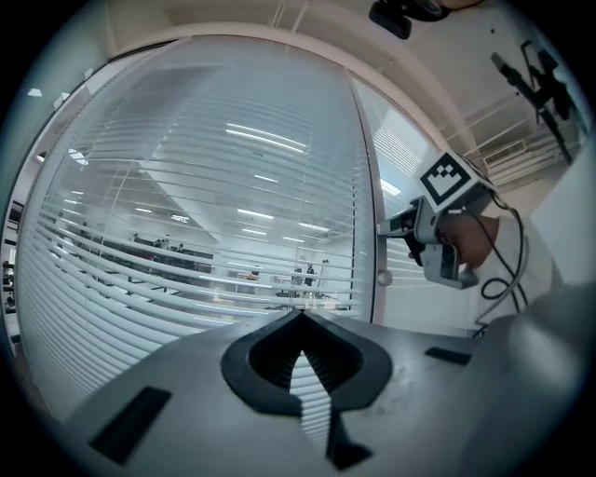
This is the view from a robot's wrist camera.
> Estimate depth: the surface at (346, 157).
33.3 centimetres
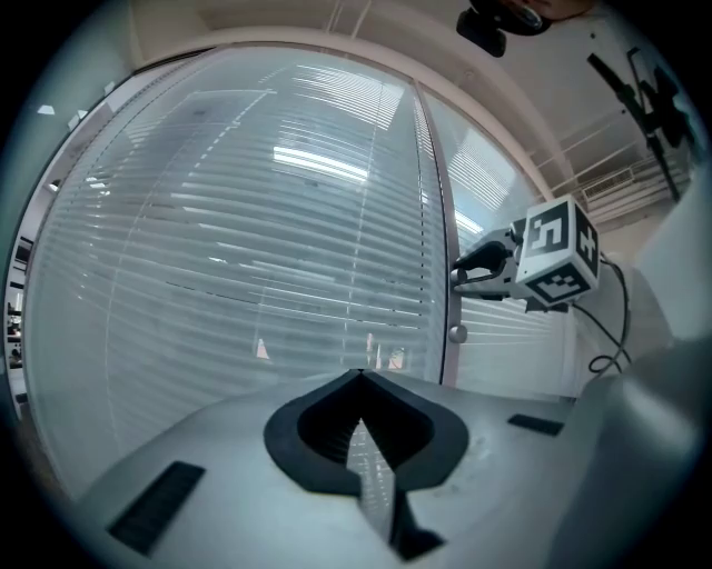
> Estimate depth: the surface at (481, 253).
23.2 centimetres
